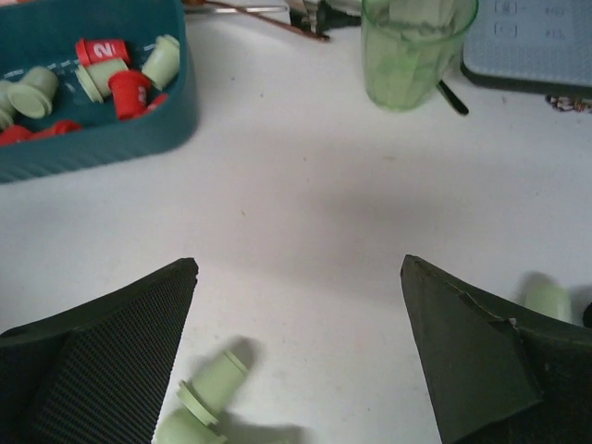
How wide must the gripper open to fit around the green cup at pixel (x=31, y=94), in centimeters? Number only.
4.9

